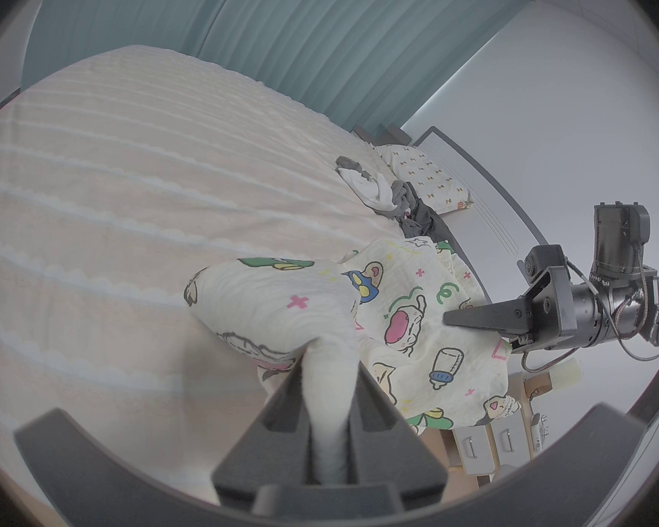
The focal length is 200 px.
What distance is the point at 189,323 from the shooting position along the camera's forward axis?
0.505 ft

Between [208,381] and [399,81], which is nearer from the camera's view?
[208,381]

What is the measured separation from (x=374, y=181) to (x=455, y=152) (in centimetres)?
106.0

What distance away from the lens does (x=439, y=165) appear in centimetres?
119.4

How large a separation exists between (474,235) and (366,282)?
1146 mm

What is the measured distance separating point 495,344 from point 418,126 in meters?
1.875

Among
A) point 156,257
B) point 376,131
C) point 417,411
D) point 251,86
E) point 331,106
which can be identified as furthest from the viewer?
point 376,131

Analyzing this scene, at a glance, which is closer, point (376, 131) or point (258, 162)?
point (258, 162)

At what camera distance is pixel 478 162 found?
38.69 inches

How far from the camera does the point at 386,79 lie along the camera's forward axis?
1.129 m

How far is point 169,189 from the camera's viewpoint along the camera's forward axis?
0.676 ft

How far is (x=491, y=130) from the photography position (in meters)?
0.903

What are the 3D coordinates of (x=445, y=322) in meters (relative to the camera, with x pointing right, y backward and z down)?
(0.103, -0.156, 0.053)

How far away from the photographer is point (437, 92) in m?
1.213

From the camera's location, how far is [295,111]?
0.758 metres

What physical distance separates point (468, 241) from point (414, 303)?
1.140 meters

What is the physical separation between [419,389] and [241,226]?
10.69 inches

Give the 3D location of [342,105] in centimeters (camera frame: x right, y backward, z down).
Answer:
(10.9, -126.3, -124.0)

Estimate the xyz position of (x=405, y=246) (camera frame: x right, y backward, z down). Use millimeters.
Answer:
(79, -197, -17)

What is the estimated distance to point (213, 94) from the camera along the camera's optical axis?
0.417m

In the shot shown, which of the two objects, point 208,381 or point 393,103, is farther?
point 393,103

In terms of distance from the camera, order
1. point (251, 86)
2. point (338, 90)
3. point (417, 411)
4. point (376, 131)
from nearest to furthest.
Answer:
1. point (417, 411)
2. point (251, 86)
3. point (338, 90)
4. point (376, 131)

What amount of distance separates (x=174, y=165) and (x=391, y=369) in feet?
1.244
